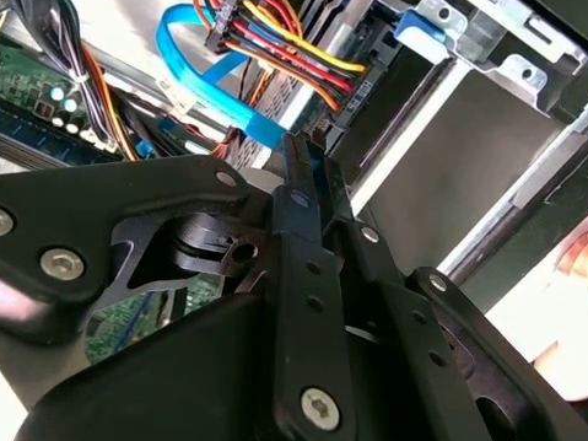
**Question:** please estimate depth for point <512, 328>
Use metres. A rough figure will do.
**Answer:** Depth: 0.45 metres.

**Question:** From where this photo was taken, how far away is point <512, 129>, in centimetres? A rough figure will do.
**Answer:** Somewhere near 21 centimetres.

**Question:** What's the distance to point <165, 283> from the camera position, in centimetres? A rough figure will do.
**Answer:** 11 centimetres.

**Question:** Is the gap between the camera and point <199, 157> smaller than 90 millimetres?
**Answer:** no

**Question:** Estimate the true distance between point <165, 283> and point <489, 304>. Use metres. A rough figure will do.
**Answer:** It comes to 0.13 metres.

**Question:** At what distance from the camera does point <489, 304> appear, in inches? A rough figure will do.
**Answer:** Somewhere near 8 inches.

